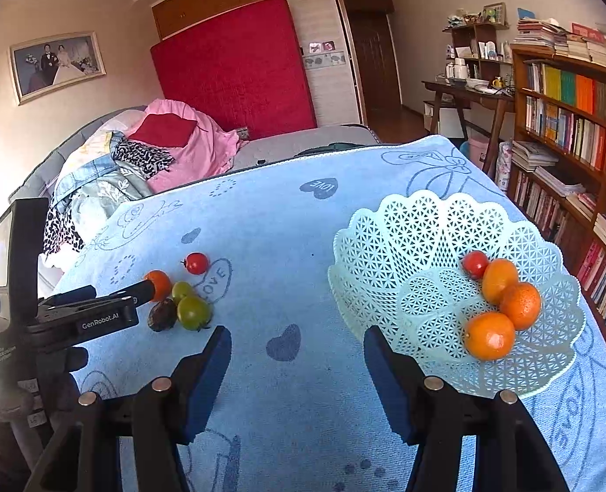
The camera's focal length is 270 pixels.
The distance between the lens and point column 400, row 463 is 12 cm.
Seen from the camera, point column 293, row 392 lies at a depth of 19 cm.
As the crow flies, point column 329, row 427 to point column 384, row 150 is 50 cm.
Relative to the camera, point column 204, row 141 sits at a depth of 175 cm.
